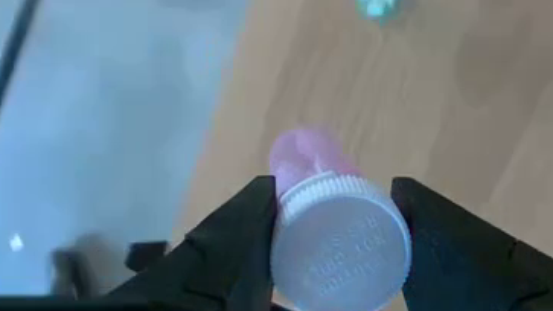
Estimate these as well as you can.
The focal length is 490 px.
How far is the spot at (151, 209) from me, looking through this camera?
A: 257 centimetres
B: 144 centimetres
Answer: B
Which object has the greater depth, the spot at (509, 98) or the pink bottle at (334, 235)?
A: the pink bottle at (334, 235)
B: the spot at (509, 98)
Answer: B
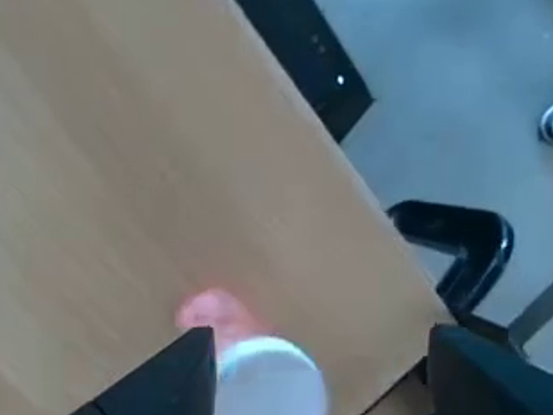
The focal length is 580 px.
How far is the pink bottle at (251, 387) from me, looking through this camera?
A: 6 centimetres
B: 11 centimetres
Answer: B
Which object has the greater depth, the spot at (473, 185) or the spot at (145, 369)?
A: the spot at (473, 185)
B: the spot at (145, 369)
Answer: A
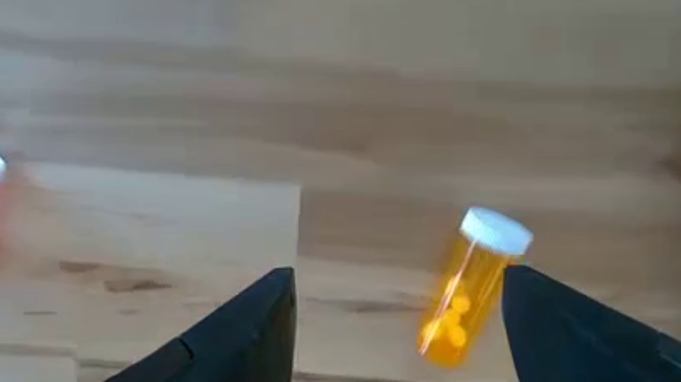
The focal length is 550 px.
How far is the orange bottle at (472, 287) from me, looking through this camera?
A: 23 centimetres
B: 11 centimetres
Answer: A
